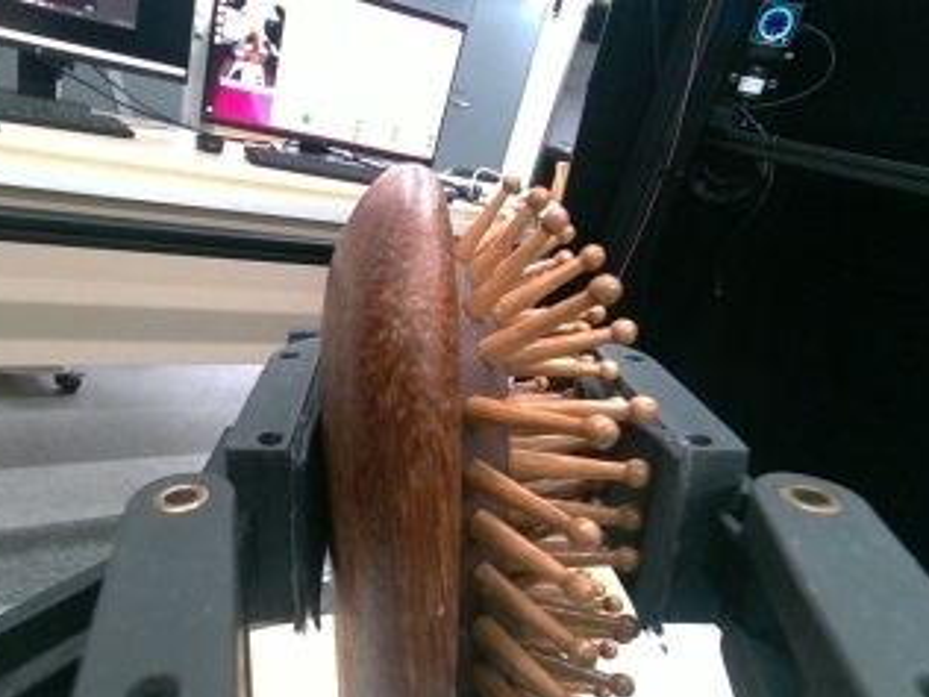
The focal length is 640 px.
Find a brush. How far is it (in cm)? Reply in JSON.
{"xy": [392, 442], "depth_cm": 7.4}
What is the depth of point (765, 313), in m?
1.264
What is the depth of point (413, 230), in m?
0.082
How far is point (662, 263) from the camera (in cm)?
135.9
